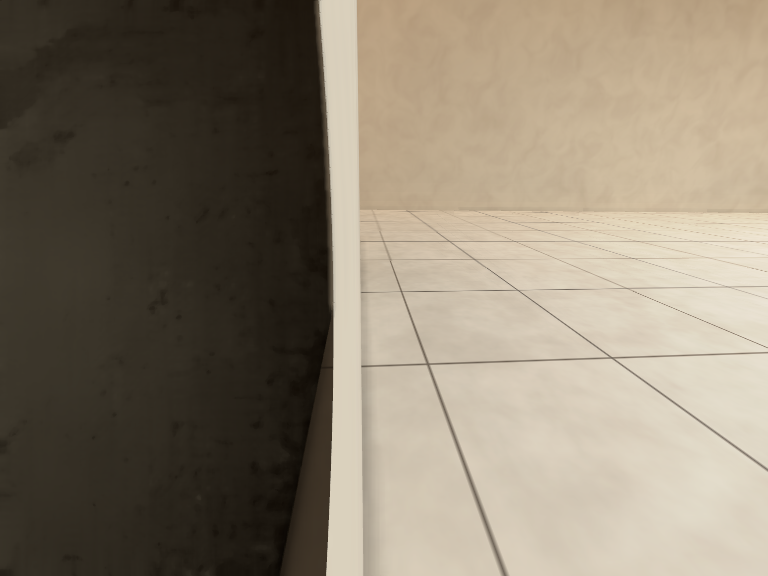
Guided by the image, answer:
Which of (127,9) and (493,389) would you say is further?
(493,389)

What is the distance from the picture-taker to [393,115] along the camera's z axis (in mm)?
4513

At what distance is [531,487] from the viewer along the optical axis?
0.540m

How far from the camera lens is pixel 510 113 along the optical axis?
15.191 feet

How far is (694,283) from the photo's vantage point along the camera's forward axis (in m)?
1.641

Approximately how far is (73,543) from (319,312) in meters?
0.737

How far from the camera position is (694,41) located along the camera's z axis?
4476mm

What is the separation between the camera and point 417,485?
21.28 inches

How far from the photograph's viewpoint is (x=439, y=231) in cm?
309.2

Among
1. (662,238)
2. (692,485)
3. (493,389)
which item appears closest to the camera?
(692,485)

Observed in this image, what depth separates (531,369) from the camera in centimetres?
87.6

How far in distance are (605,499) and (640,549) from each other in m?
0.075

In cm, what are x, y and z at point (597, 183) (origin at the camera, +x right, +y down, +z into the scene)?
(374.5, -183.3, 513.1)

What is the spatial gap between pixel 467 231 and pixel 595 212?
3584 millimetres

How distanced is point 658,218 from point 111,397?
20.472 feet

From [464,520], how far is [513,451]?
19.0 centimetres

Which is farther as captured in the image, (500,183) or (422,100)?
(500,183)

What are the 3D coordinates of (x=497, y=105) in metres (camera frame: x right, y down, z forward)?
(1.775, -2.854, 4.576)

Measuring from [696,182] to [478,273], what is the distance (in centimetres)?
641.9

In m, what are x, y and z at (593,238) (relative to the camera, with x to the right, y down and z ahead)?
(2.048, -0.484, 2.860)

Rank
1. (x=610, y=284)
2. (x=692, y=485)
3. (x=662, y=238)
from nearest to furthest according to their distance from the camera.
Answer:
(x=692, y=485), (x=610, y=284), (x=662, y=238)

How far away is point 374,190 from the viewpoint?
4882 millimetres

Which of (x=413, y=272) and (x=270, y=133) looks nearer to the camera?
(x=270, y=133)
